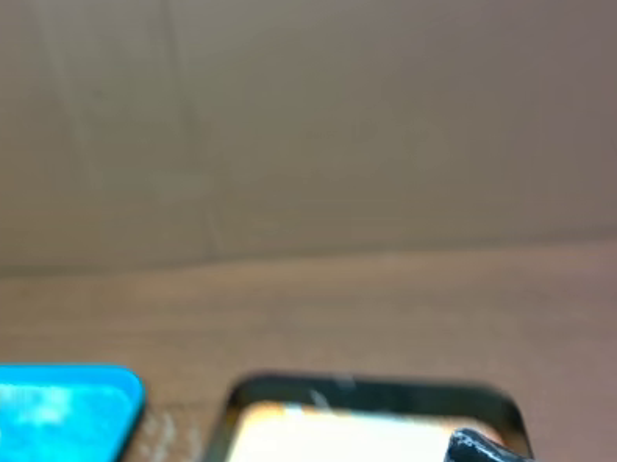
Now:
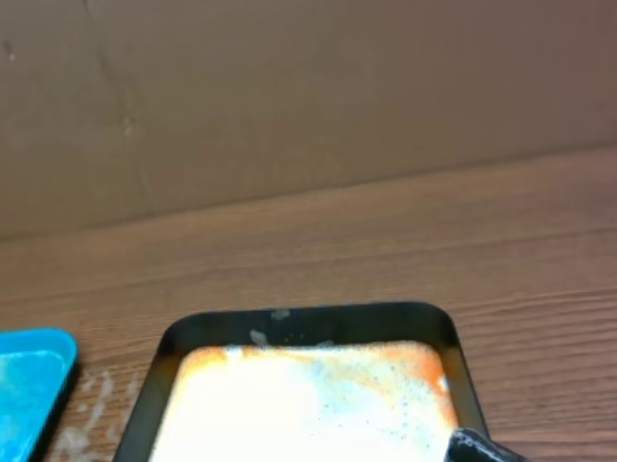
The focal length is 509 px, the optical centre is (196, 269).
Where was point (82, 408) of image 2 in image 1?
[143, 448]
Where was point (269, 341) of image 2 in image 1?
[329, 402]
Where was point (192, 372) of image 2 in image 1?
[252, 424]
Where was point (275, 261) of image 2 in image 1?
[336, 320]
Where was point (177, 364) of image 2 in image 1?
[237, 414]
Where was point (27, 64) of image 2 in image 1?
[113, 114]
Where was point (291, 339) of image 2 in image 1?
[351, 403]
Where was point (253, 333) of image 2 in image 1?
[314, 393]
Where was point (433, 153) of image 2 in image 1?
[501, 224]
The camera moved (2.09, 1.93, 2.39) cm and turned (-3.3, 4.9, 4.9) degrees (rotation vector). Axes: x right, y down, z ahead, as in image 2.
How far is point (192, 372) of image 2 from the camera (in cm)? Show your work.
Match in image 1: (252, 424)
Lens distortion: small
Without the rotation = (252, 424) rotated by (3.3, -4.9, -4.9) degrees = (219, 388)
Parallax in x = 219 − 192 = 27 px
Pixels from centre = 219 − 196 = 23 px
Depth = (focal length × move right − pixels from centre × move ahead) / parallax = (509 × 2.09 − 23 × 2.39) / 27 = (1063.81 − 54.97) / 27 = 1008.84 / 27 = 37.4 cm
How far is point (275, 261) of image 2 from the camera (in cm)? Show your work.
Match in image 1: (336, 320)
Lens distortion: small
Without the rotation = (336, 320) rotated by (3.3, -4.9, -4.9) degrees = (292, 280)
Parallax in y = 280 − 261 = 19 px
Pixels from centre = 280 − 269 = 11 px
Depth = (focal length × move down − pixels from centre × move ahead) / parallax = (509 × 1.93 − 11 × 2.39) / 19 = (982.37 − 26.29) / 19 = 956.08 / 19 = 50.3 cm
